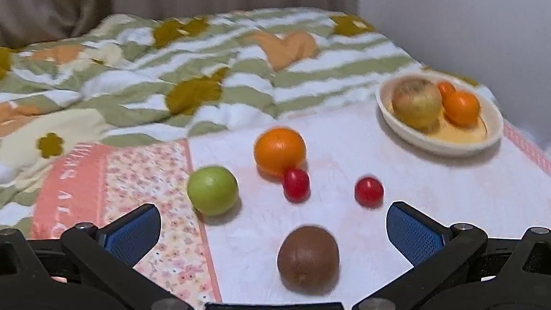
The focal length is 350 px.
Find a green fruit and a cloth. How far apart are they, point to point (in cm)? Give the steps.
Green fruit: at (212, 190), depth: about 33.0 cm
Cloth: at (368, 222), depth: about 34.5 cm
Offset across the image: about 16.0 cm
Depth offset = 34.5 - 33.0 = 1.5 cm
Distance = sqrt(offset across the image^2 + depth offset^2) = sqrt(16.0^2 + 1.5^2) = 16.1 cm
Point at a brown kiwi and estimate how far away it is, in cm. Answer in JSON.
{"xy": [308, 260], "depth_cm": 27.1}
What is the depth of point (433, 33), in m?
1.145
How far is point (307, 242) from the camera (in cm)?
28.2
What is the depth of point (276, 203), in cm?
36.8
